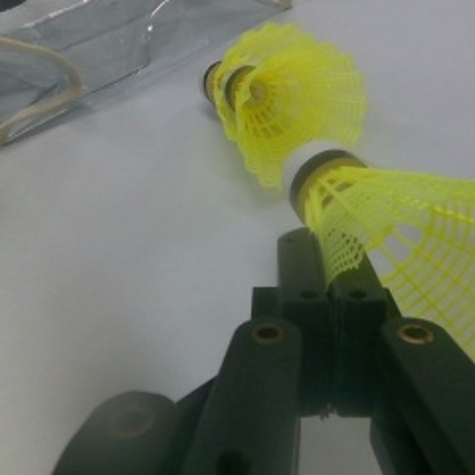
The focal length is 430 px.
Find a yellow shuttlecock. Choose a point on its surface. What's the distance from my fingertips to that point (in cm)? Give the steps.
Where the fingertips would meet: pixel (310, 262), depth ~ 11.2 cm
Yellow shuttlecock: pixel (284, 84), depth ~ 22.1 cm
Forward = object depth - fingertip depth = 22.1 - 11.2 = 10.9 cm
Right of the fingertips ~ -0.5 cm
Down from the fingertips ~ -8.5 cm
Distance = sqrt(forward**2 + right**2 + down**2) = sqrt(10.9**2 + (-0.5)**2 + (-8.5)**2) = 13.8 cm
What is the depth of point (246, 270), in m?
0.180
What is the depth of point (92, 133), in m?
0.269
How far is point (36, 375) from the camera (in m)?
0.163
